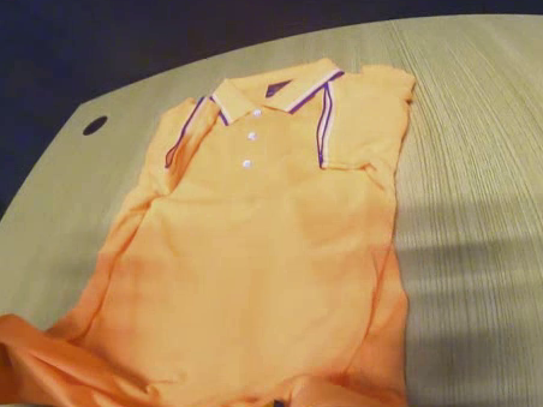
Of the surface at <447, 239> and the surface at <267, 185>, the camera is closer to the surface at <447, 239>.
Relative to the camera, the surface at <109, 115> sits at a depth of 64.1 centimeters.
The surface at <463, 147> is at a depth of 30.8 centimeters.
